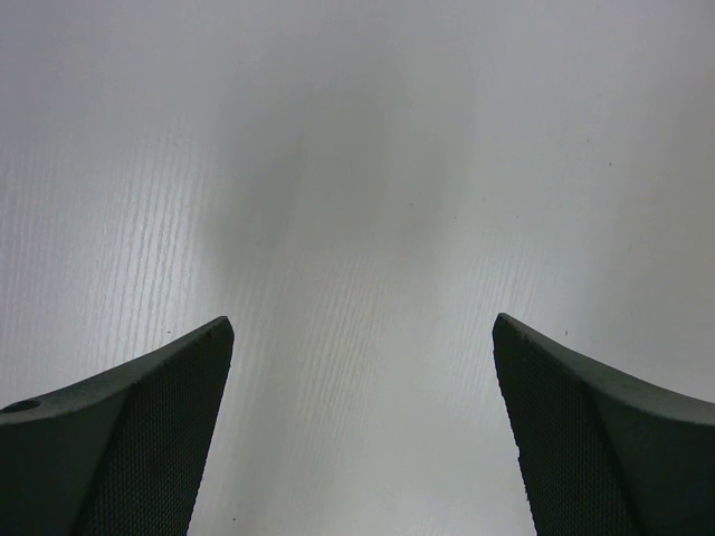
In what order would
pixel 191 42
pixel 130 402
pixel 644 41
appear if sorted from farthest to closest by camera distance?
pixel 644 41 → pixel 191 42 → pixel 130 402

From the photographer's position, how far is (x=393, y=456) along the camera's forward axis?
1.072 feet

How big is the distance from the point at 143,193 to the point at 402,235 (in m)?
0.162

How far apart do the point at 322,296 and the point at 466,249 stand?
109mm

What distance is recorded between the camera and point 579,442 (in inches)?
3.48

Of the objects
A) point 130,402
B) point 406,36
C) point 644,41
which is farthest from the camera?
point 644,41

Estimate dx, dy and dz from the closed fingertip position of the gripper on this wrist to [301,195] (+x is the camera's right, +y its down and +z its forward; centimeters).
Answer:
(-3.8, -6.5, 12.6)

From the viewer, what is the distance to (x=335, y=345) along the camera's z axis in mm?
299

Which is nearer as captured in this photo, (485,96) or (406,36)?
(406,36)

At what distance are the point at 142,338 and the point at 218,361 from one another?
15.7 cm

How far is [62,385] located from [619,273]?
1.342 feet

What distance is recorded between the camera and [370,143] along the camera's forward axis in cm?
28.3

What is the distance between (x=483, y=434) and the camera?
348 mm

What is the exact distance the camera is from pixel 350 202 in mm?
285

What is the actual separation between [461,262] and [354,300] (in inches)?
3.28

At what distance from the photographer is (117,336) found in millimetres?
258

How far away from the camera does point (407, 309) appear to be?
0.310 meters

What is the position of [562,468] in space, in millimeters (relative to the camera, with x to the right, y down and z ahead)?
(44, 44, 96)

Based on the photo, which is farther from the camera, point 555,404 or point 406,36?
point 406,36

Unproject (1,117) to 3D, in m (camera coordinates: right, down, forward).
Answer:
(-0.188, -0.079, 0.225)

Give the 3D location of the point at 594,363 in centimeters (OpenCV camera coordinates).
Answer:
(5.1, 2.1, 9.7)

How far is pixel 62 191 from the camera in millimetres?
238

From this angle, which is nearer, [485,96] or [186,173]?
[186,173]

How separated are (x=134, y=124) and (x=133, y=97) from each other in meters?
0.014

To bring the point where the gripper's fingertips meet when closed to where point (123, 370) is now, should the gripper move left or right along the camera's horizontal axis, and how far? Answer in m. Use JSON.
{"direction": "left", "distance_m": 0.053}

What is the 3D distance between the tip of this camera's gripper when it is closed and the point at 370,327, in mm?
156

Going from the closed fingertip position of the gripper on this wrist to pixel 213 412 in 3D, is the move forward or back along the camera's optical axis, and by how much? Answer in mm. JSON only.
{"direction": "back", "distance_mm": 21}
